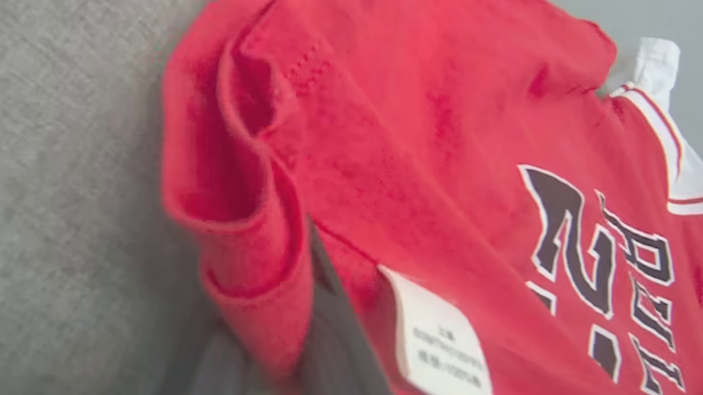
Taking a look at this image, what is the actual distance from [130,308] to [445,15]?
143 millimetres

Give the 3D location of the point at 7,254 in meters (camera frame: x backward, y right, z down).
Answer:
(-0.071, -0.055, 0.010)

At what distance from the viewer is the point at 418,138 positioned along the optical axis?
14.4 centimetres

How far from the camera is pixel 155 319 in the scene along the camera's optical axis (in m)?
0.087

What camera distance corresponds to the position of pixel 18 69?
0.075m

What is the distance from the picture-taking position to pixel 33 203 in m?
0.074

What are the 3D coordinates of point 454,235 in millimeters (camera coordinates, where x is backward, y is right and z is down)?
(-129, 25, 9)

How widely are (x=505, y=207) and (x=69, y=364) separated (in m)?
0.133

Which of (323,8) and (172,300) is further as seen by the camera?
(323,8)

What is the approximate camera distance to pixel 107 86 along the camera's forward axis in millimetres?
85

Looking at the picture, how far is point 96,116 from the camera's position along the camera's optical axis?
0.272ft

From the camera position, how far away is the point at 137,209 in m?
0.087

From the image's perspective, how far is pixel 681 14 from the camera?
655mm

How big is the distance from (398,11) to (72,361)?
12.5 centimetres

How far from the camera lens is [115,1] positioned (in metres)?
0.089

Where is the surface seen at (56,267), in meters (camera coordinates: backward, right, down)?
(-0.076, -0.050, 0.012)

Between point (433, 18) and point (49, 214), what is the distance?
135 millimetres

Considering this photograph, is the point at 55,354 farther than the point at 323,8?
No

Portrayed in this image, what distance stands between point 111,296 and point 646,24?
0.774 m

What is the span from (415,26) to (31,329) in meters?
0.133
